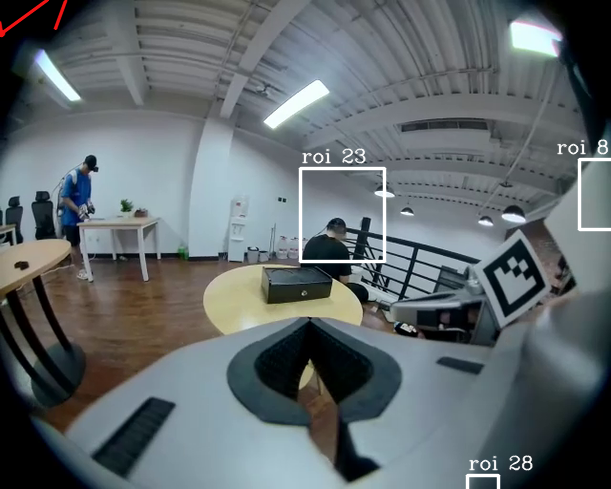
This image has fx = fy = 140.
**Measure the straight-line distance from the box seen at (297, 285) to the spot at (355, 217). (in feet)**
15.0 feet.

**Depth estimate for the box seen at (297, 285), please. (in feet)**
1.5 feet.

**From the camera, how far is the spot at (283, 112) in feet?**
4.8 feet.

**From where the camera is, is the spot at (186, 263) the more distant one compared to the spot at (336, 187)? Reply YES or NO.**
NO.

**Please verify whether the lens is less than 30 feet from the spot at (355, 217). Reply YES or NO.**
YES.

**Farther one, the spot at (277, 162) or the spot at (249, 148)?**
The spot at (277, 162).

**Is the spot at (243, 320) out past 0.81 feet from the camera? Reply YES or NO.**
YES.

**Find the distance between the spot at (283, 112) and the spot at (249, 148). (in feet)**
3.9 feet.

